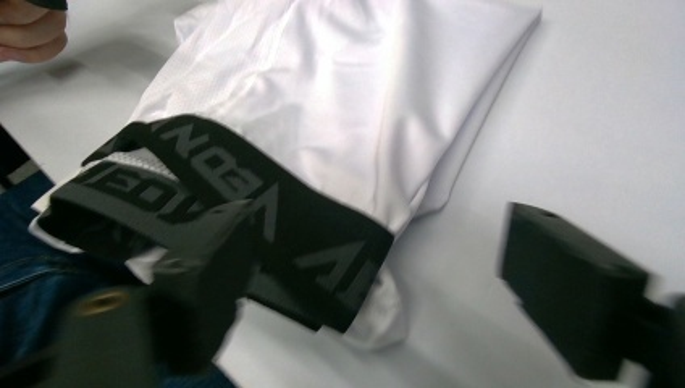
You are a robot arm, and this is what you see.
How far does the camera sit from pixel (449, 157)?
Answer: 0.157 m.
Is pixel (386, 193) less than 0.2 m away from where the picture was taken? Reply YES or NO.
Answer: YES.
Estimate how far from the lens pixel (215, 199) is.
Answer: 0.137 m.
